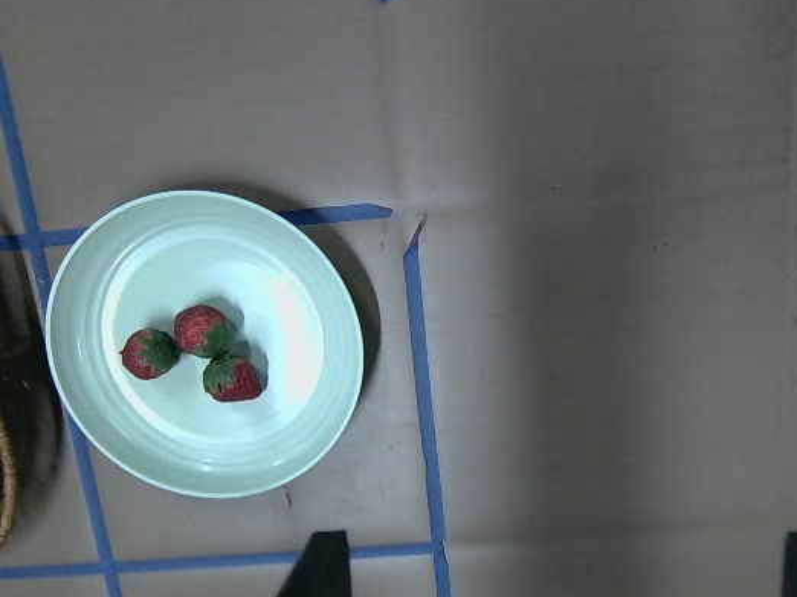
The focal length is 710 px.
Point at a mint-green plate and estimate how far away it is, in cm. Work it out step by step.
Position in the image: (168, 251)
Edges: (46, 344), (361, 344)
Size in the image = 361 - 46 = 315 px
Real size ≈ 20.4 cm
Depth = focal length * real size / size in the image = 710 * 20.4 / 315 = 46.0 cm
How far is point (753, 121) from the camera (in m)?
0.46
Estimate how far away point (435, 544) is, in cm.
52.4
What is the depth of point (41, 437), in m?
0.50
